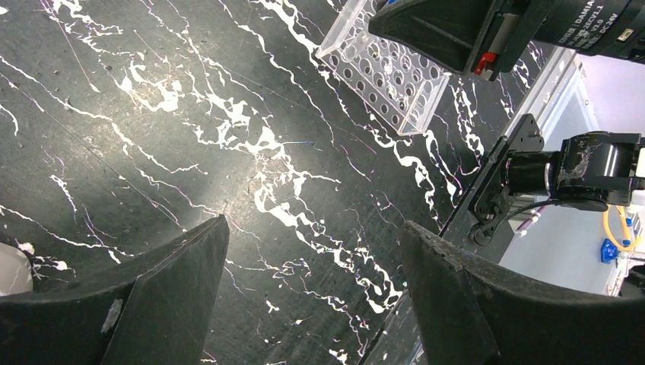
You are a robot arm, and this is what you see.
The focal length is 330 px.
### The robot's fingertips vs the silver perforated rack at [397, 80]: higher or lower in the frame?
lower

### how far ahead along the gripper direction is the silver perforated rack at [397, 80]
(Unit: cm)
~24.1 centimetres

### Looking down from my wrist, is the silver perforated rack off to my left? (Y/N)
N

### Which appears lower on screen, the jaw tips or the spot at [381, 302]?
the spot at [381, 302]

